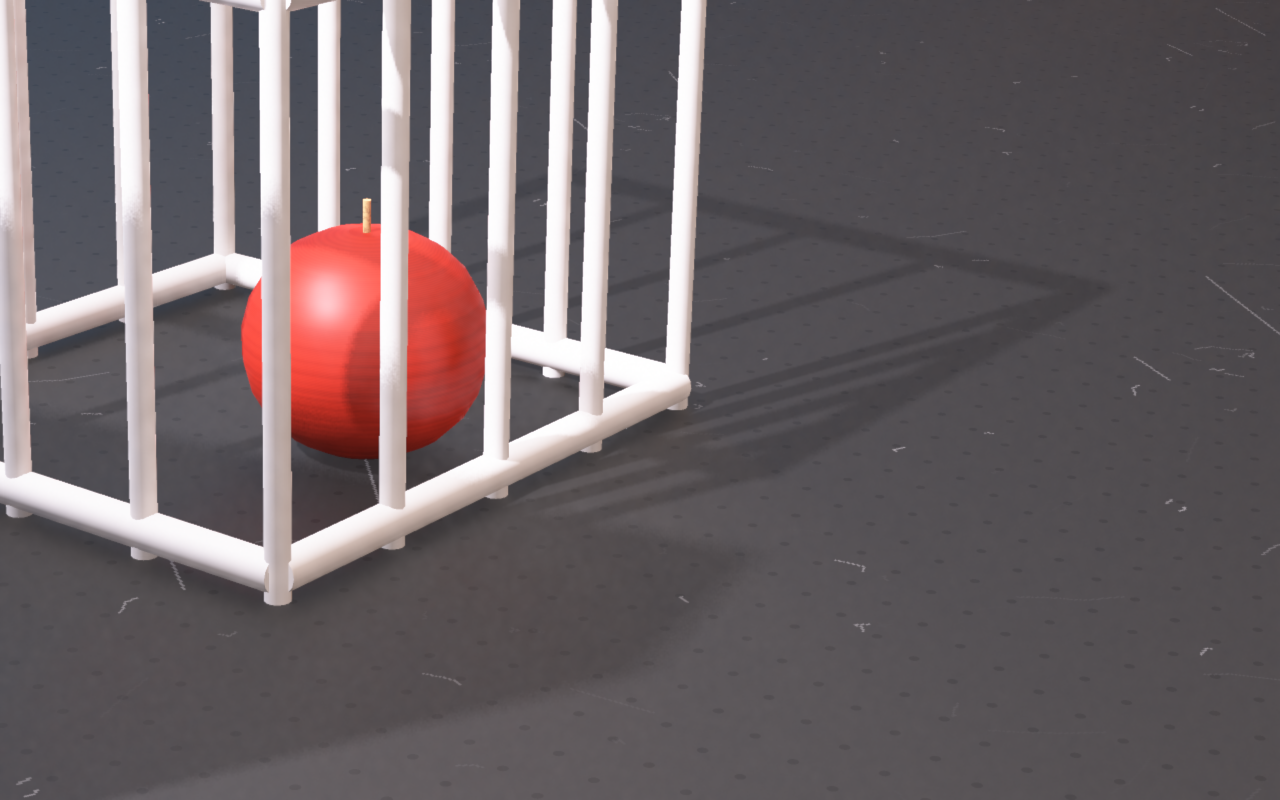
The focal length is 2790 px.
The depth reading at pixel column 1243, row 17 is 1.557 meters.
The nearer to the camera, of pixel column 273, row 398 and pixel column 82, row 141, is pixel column 273, row 398.
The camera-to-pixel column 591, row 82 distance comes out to 0.846 meters.
